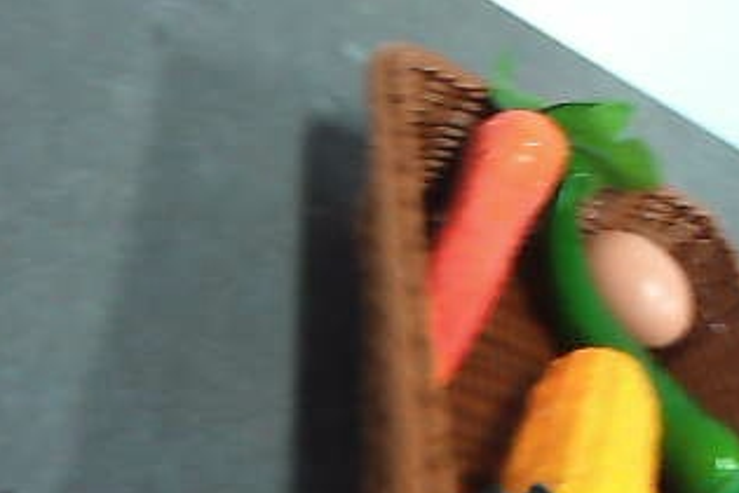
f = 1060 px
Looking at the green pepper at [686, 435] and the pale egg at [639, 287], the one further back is the pale egg.
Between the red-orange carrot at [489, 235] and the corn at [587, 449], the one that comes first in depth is the corn.
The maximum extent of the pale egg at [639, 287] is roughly 57 mm.
